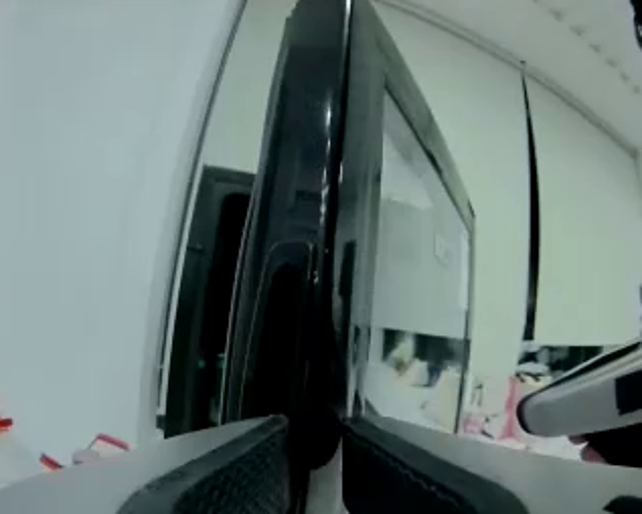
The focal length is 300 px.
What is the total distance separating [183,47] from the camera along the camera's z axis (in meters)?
0.895

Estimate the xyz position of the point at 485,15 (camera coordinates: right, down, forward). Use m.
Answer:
(1.024, -1.504, 1.503)

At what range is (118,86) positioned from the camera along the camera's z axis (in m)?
0.819

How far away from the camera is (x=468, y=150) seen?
145.3 centimetres

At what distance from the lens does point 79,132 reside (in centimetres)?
76.6

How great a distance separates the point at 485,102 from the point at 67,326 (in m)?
2.174

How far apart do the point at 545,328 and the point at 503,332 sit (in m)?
0.395

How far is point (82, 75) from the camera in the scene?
783mm

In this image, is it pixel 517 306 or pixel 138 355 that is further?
pixel 517 306

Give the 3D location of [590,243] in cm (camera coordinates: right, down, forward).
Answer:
(186.9, -10.7, 175.0)

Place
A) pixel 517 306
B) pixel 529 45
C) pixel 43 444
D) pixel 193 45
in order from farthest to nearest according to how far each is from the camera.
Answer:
pixel 529 45 → pixel 517 306 → pixel 193 45 → pixel 43 444

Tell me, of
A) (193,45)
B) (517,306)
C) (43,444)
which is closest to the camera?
(43,444)

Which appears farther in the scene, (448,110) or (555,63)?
(555,63)

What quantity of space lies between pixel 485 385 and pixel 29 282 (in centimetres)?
174.8

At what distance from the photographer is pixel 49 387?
0.646m

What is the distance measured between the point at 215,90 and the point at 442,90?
1.144m

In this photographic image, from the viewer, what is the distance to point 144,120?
831mm

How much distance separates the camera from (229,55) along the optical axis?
1.121 m

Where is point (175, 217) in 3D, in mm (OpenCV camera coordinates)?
(-456, -127, 897)

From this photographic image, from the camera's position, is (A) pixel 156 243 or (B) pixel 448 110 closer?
(A) pixel 156 243

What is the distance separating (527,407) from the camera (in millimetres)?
149

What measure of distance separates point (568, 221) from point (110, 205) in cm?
238.2

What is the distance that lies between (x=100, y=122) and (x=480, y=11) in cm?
211.2
